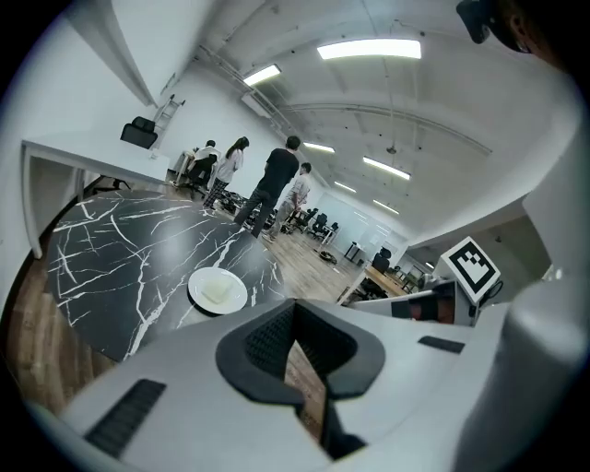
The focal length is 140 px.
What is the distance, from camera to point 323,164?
599.3 centimetres

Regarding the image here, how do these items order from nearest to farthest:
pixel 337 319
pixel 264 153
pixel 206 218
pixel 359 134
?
pixel 337 319 → pixel 206 218 → pixel 359 134 → pixel 264 153

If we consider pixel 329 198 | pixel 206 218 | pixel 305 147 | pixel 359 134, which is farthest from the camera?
pixel 329 198

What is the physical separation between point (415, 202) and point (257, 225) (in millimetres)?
5760

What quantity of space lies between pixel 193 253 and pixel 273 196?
1756 millimetres

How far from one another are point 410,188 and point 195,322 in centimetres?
593.2

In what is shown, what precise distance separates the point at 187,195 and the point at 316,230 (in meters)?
4.824

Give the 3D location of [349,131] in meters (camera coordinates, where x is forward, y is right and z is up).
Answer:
(3.463, 1.676, 3.099)

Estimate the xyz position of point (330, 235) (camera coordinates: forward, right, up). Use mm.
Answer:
(6144, 1641, -42)

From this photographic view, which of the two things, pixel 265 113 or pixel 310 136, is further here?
pixel 310 136

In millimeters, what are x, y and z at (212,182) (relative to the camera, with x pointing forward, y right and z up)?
(2446, -1609, 1042)

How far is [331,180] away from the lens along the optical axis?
646.0cm

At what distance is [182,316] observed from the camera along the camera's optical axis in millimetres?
208

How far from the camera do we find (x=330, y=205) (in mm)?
6364

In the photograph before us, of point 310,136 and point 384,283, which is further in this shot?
point 310,136

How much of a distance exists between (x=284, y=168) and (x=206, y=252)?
1.781 metres

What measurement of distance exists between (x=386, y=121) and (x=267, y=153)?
3.829m

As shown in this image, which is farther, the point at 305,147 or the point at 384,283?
the point at 305,147

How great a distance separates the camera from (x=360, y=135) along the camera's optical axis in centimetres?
334.4

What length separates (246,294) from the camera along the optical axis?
0.370 meters

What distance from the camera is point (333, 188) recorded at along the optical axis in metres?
6.395

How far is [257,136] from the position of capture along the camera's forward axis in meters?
4.057

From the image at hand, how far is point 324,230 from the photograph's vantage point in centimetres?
604.8
